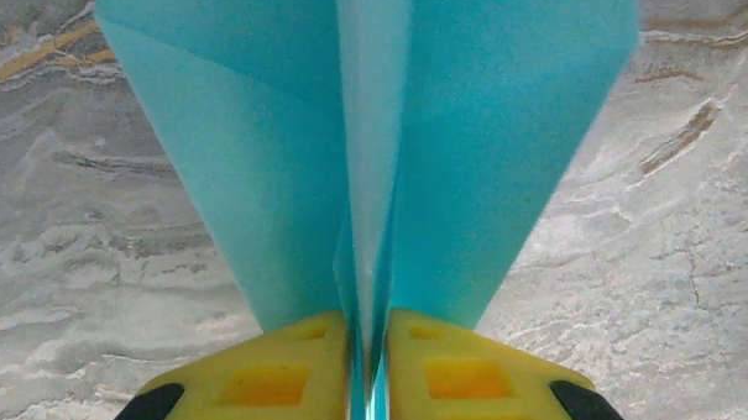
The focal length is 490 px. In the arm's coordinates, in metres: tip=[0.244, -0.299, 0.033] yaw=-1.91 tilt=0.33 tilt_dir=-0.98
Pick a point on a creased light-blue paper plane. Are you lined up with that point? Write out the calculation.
Creased light-blue paper plane: pixel (318, 124)
Going straight down, the gripper lands at: (348, 291)
Gap right in the image ~ -0.010 m
Gap up in the image ~ 0.042 m
Image right, in the arm's axes = (cos(yaw), sin(yaw)) = (cos(-1.91), sin(-1.91)) = (-0.333, -0.943)
Image up, in the arm's axes = (-sin(yaw), cos(yaw)) = (0.943, -0.333)
Move = gap right * image right + gap up * image up = -0.010 * (-0.333, -0.943) + 0.042 * (0.943, -0.333) = (0.043, -0.005) m
New position = tip + move = (0.244, -0.299) + (0.043, -0.005) = (0.287, -0.304) m
Length of the move = sqrt(0.043**2 + (-0.005)**2) = 0.043 m
Lined up (within 0.02 m)? 0.043 >= 0.02, so no
